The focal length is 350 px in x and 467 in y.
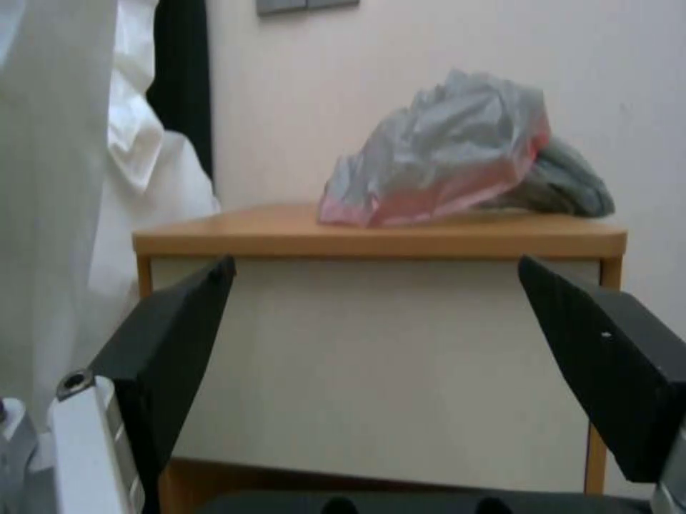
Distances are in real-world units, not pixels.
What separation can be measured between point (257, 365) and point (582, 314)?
0.821 feet

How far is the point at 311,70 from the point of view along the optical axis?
0.578 m

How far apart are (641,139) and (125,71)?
72.2 cm

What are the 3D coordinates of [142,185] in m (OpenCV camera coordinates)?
(-0.232, -0.061, 0.400)

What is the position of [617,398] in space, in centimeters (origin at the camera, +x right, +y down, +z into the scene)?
(6.4, 2.5, 8.1)

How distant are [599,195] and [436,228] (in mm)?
188

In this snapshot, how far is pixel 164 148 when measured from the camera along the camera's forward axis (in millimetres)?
489

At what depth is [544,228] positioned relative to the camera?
0.859 feet

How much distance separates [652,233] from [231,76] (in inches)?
27.53

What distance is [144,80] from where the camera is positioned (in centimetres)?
46.2

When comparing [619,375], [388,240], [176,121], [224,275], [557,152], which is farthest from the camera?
[176,121]

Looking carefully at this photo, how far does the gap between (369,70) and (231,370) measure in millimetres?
423

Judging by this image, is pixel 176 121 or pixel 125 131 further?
pixel 176 121

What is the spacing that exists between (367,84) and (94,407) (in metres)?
0.558

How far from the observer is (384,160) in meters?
0.281

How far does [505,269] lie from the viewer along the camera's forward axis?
0.252 m

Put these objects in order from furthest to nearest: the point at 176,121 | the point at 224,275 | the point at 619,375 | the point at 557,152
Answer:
the point at 176,121 → the point at 557,152 → the point at 224,275 → the point at 619,375

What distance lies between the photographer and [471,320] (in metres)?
0.262

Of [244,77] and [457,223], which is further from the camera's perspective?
[244,77]

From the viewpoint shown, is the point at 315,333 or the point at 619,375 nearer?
the point at 619,375

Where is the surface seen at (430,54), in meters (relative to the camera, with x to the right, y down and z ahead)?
(0.135, -0.238, 0.547)

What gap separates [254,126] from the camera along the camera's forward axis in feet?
1.985

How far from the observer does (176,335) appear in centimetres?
9.0
